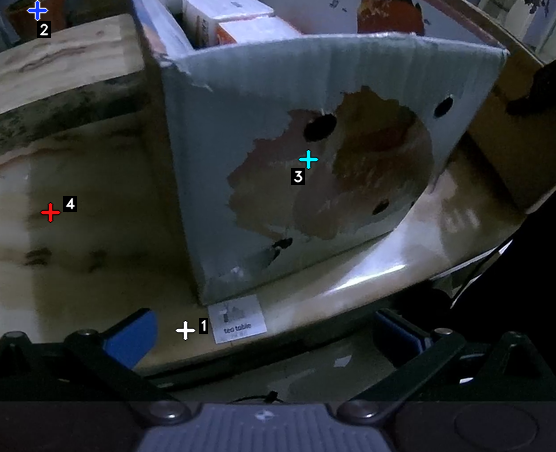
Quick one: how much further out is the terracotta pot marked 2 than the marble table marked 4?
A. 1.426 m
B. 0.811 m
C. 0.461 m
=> C
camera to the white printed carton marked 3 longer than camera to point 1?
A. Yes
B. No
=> B
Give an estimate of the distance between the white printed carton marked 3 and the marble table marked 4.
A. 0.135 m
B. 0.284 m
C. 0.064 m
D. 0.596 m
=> B
